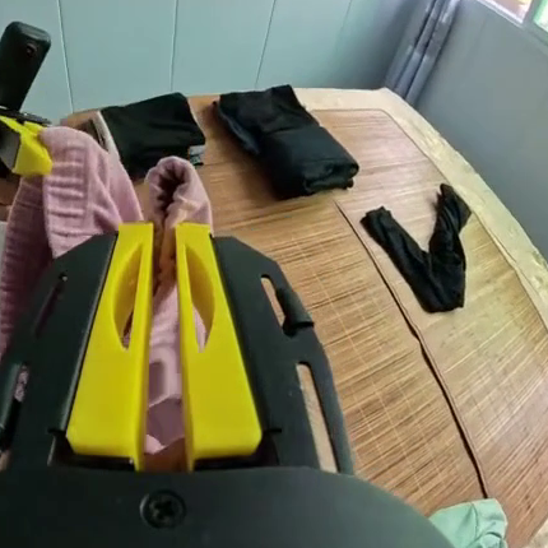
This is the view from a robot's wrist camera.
The estimated depth of point (x=449, y=312) from the camera is 3 feet.
Point (x=281, y=73) is at a depth of 7 feet.
For point (x=296, y=8) versus point (x=464, y=207), the deeper object is point (x=296, y=8).
Of point (x=112, y=97) and point (x=126, y=7), the one farther from the camera is point (x=112, y=97).
